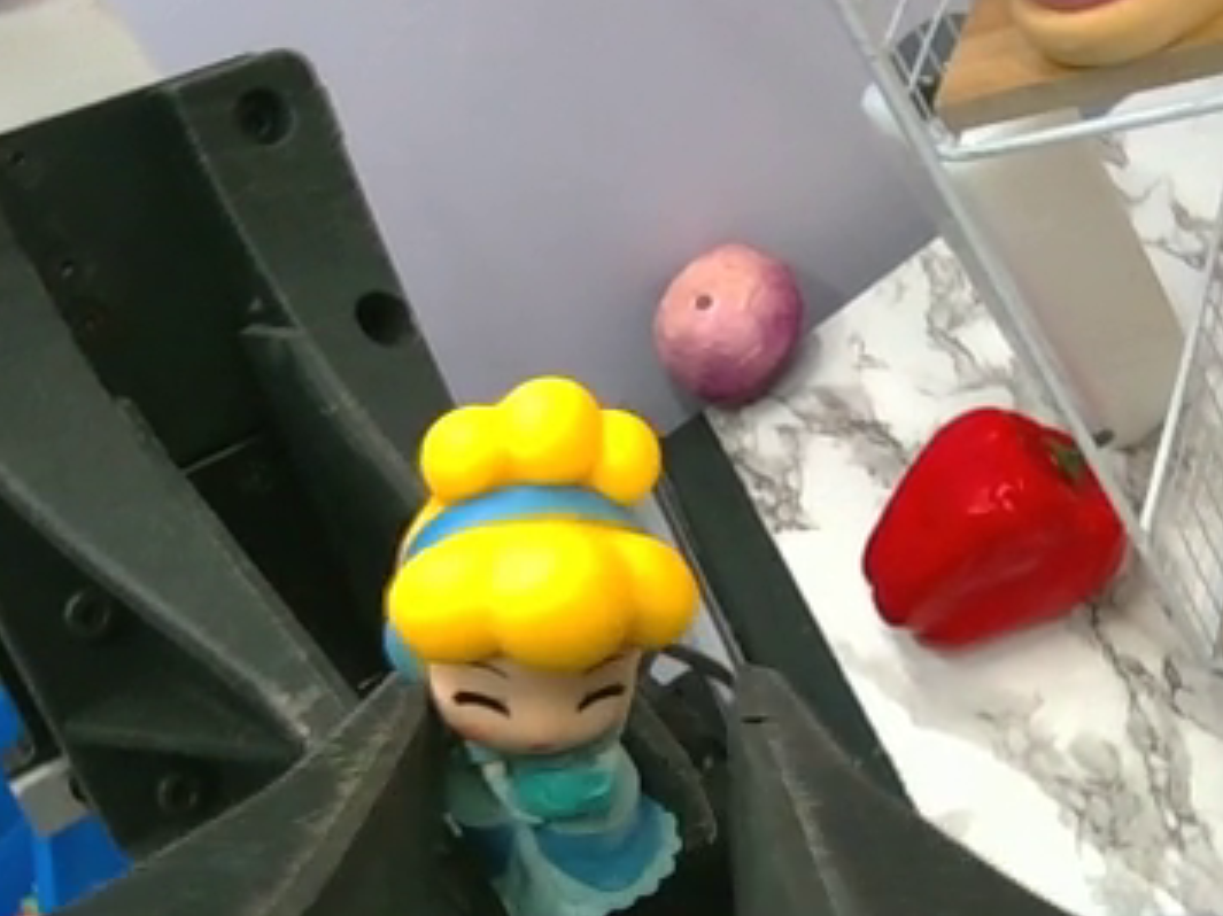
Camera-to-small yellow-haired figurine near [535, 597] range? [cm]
11.9cm

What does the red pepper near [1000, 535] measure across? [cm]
8.9cm

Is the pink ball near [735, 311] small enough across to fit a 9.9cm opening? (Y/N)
Y

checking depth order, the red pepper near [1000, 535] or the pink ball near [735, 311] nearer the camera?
The red pepper

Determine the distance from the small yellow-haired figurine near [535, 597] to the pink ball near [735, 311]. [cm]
53.7cm

